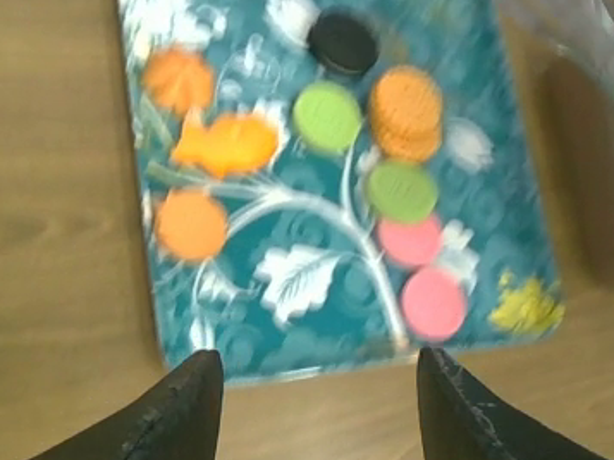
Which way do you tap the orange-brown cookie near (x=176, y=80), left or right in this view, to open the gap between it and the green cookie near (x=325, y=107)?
left

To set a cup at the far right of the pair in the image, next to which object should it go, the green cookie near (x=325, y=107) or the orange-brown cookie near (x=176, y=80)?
the green cookie

